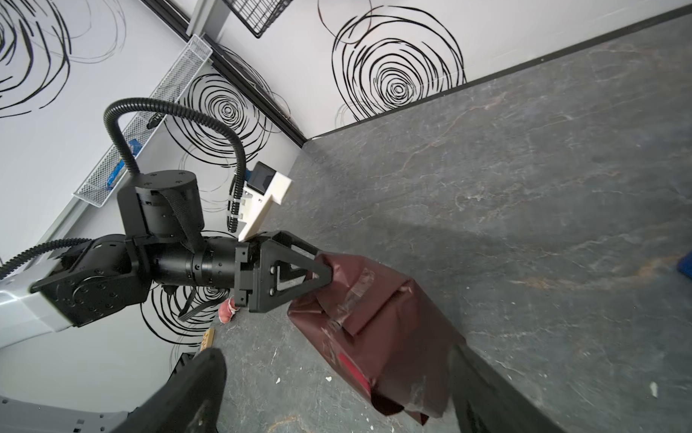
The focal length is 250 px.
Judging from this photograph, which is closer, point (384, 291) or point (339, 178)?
point (384, 291)

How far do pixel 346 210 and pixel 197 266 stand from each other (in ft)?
1.044

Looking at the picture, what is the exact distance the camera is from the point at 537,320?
0.837 ft

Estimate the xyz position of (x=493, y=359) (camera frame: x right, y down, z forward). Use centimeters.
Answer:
(14.7, 13.4, 26.2)

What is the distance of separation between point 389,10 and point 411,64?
10.6 centimetres

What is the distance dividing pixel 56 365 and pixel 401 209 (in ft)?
2.700

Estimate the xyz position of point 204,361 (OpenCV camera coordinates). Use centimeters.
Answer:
(-4.7, 4.5, 8.2)

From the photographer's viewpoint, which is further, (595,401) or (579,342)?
(579,342)

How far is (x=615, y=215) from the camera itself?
10.09 inches

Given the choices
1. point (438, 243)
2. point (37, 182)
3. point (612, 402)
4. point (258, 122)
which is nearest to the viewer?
point (612, 402)

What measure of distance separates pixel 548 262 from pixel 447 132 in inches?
10.32

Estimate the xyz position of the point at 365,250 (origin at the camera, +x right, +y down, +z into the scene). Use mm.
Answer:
(33, 55, 447)

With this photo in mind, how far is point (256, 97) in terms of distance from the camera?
2.660 feet

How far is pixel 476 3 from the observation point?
412mm

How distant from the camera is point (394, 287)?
0.218 m

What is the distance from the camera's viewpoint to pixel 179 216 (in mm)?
251

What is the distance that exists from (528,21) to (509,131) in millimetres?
175

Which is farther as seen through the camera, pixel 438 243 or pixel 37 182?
pixel 37 182

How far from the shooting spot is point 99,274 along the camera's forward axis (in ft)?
0.773

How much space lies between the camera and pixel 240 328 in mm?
588

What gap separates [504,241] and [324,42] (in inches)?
21.50

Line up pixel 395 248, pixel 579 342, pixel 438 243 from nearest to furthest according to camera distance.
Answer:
pixel 579 342 < pixel 438 243 < pixel 395 248

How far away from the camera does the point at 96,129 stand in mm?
568
